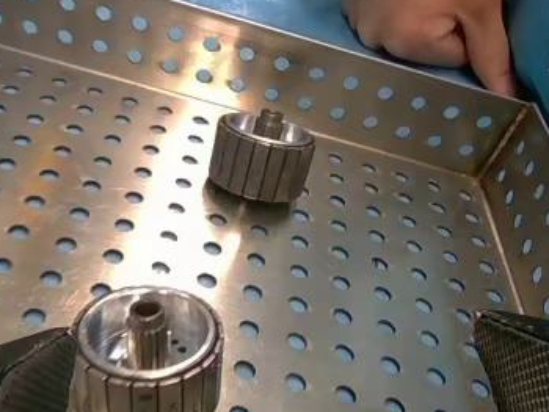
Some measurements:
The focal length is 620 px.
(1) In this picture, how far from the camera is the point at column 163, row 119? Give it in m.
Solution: 0.267 meters
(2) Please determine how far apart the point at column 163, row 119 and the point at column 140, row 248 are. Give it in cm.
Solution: 8.1 centimeters
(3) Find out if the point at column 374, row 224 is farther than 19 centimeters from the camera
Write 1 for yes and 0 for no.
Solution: 1
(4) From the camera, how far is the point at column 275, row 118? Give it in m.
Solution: 0.232 meters
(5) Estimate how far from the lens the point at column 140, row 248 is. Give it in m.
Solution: 0.204 meters
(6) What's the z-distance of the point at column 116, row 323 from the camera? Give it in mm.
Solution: 148 millimeters
